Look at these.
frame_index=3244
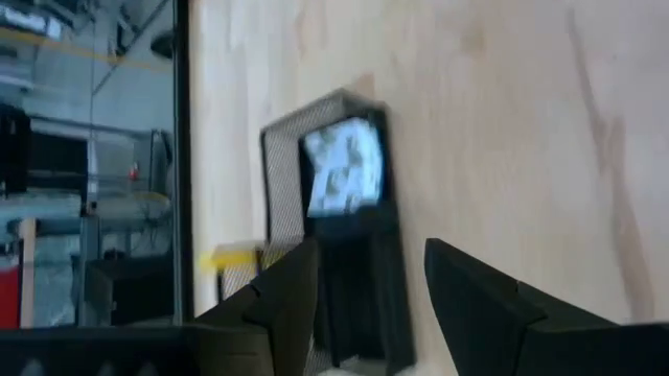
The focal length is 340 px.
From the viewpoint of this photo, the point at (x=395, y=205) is 26.6 centimeters away.
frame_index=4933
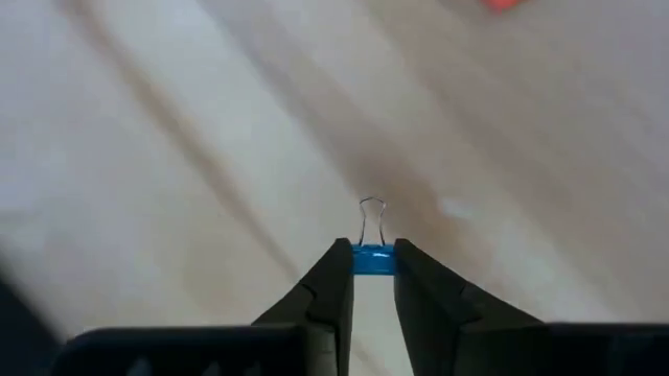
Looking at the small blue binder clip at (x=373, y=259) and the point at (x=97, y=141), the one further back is the point at (x=97, y=141).
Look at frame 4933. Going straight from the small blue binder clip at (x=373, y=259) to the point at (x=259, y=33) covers 9.6 centimeters.
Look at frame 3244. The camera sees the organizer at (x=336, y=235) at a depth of 25.0 centimeters.
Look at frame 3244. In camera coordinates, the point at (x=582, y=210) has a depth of 18.6 centimeters.
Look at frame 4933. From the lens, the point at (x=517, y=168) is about 12.0 centimeters away.
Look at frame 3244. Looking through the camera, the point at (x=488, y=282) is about 7.4 centimeters away.
